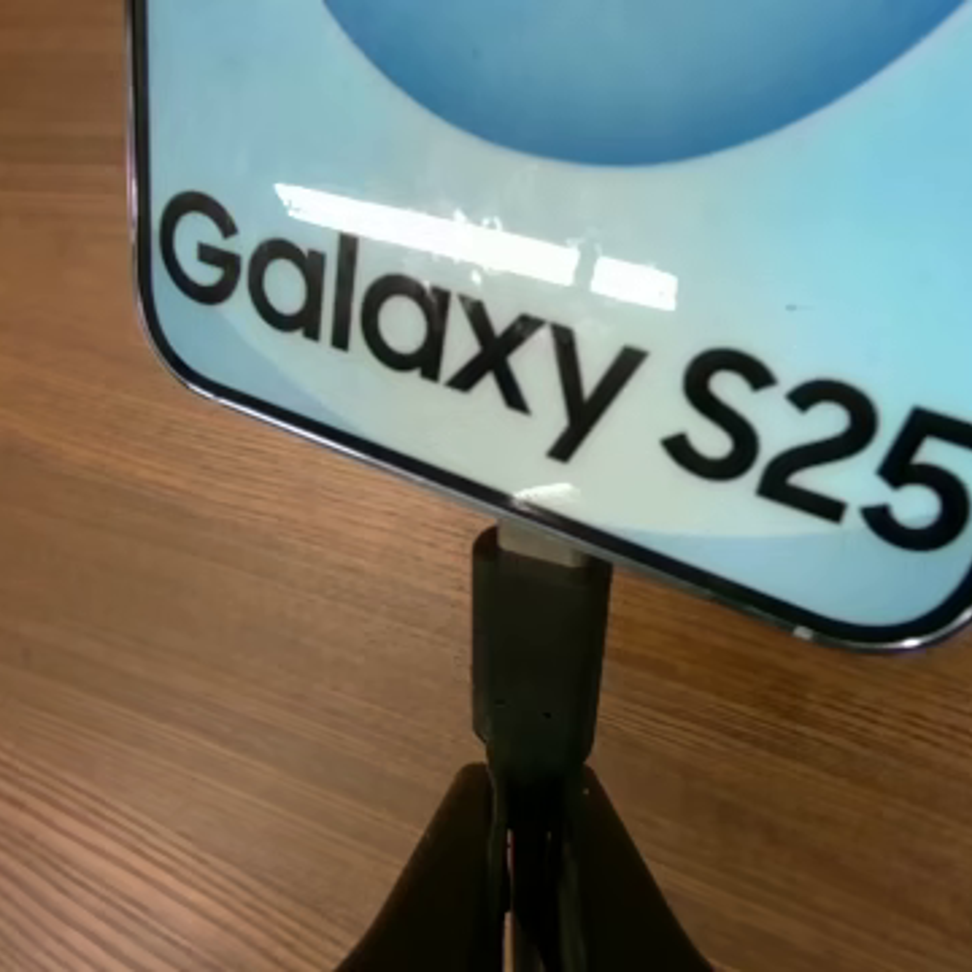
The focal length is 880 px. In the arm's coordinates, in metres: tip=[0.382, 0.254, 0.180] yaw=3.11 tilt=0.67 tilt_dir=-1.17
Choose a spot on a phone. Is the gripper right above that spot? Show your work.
Phone: pixel (689, 268)
Where the gripper would land: (720, 696)
Error right in the image ≈ 0.025 m (measured in the arm's xy plane; from this camera angle, the point appears left of the landing spot)
Error up in the image ≈ 0.041 m
Image right, in the arm's axes = (cos(yaw), sin(yaw)) = (cos(3.11), sin(3.11)) = (-1.000, 0.032)
Image up, in the arm's axes = (-sin(yaw), cos(yaw)) = (-0.032, -1.000)
Move = error right × image right + error up × image up = 0.025 × (-1.000, 0.032) + 0.041 × (-0.032, -1.000) = (-0.026, -0.040) m
Target = tip + move = (0.382, 0.254) + (-0.026, -0.040) = (0.356, 0.214) m
Distance to move = √((-0.026)² + (-0.040)²) = 0.048 m
Lined up (within 0.02 m)? 0.048 ≥ 0.02, so no
